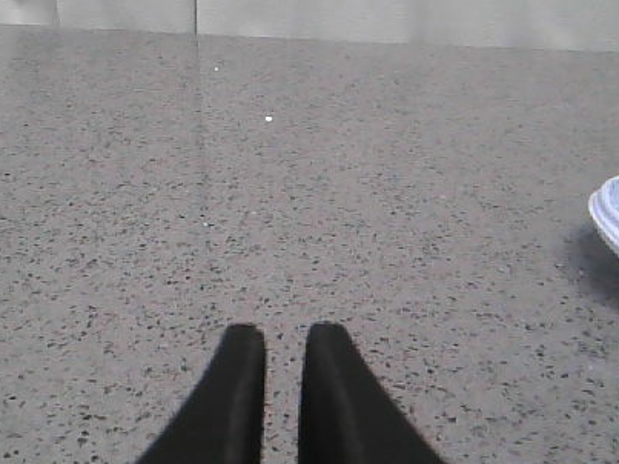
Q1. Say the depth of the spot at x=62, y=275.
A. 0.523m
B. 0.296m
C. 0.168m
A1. B

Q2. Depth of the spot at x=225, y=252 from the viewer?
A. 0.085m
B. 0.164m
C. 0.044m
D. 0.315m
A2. D

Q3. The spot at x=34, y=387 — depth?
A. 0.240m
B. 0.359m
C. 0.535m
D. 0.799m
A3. A

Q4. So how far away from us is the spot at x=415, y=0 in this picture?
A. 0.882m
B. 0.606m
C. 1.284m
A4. B

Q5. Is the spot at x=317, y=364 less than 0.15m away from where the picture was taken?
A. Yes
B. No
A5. A

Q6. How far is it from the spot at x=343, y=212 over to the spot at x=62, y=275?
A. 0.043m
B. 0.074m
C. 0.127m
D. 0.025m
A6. C

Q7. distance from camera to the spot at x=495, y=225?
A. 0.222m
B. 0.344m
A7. B

